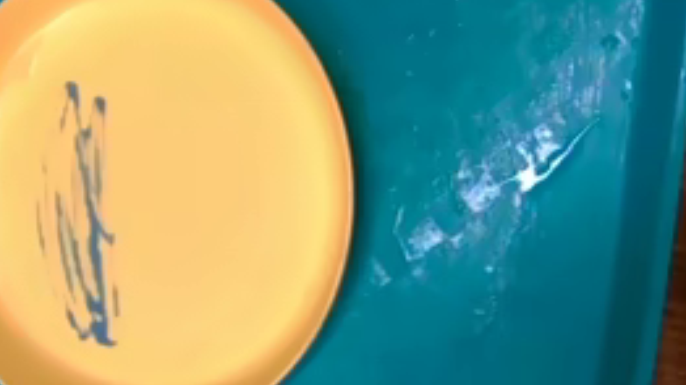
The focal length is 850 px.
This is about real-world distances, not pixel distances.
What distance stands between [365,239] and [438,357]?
4.9 cm

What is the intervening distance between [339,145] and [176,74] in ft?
0.242

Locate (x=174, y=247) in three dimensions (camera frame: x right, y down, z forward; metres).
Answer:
(-0.066, 0.021, 0.329)

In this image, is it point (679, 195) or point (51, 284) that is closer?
point (679, 195)

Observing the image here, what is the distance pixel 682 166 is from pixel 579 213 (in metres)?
0.035

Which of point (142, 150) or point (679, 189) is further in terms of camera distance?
point (142, 150)

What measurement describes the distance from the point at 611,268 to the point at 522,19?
8.9cm

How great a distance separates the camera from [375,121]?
1.010 feet

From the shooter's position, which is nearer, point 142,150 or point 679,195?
point 679,195

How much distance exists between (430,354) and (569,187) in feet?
0.248

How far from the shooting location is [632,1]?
0.930 ft

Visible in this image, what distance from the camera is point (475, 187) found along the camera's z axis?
11.72 inches

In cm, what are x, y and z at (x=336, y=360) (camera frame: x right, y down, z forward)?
(-0.3, 6.1, 31.2)

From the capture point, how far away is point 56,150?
1.125 feet

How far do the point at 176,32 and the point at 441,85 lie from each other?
0.342 feet

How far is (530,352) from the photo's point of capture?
29.3 cm

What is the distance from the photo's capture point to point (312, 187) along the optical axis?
312 millimetres

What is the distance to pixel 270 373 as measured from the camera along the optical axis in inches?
12.21

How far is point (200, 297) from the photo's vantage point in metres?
0.326

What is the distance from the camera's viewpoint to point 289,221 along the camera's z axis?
31.5 cm

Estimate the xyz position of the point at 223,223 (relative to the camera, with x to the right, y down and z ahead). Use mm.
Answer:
(-46, 12, 323)
